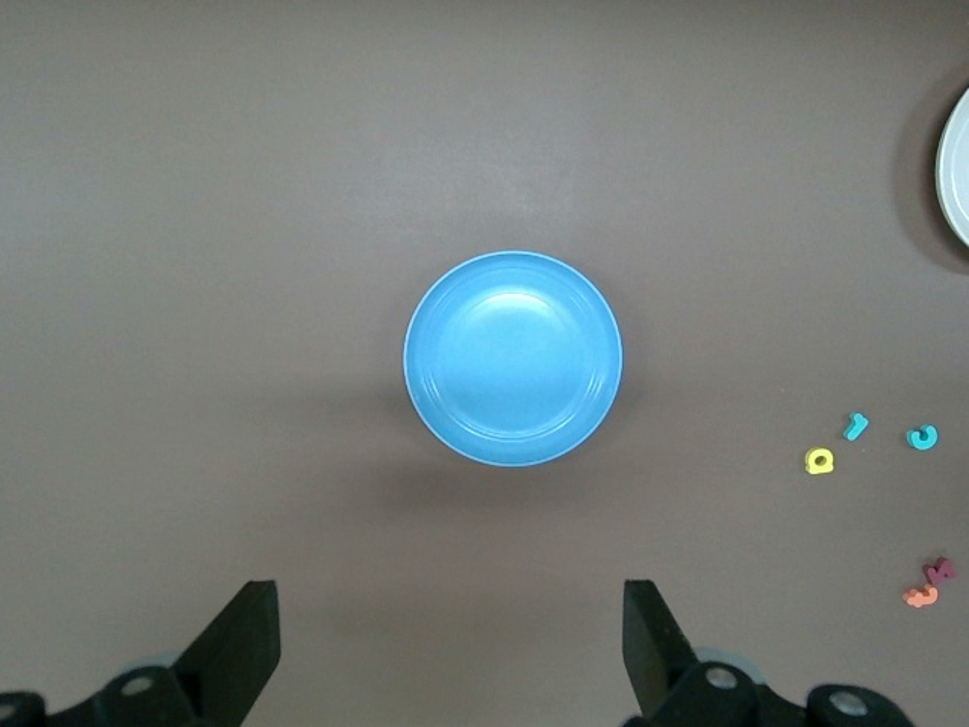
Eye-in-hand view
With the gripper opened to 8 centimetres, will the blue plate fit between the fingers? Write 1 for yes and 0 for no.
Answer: 0
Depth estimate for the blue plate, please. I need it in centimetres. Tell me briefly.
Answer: Approximately 55.2 centimetres.
